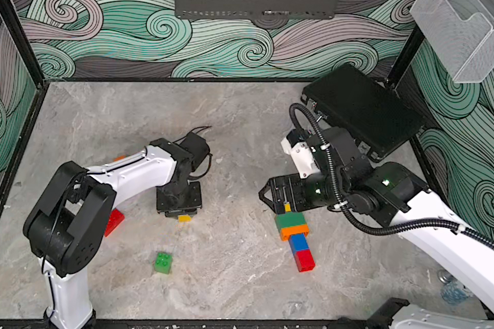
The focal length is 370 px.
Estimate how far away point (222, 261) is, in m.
0.860
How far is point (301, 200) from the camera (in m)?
0.660
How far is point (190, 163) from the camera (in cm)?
72.1
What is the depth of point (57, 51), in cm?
120.2
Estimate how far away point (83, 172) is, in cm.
52.6
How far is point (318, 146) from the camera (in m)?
0.583
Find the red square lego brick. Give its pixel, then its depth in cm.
(305, 263), 83.3 cm
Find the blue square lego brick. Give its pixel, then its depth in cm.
(298, 241), 87.3 cm
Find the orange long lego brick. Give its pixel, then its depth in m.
(285, 233), 0.882 m
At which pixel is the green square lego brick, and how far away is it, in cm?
(163, 260), 82.4 cm
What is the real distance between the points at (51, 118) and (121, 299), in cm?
58.1
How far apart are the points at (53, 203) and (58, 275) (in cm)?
9.8
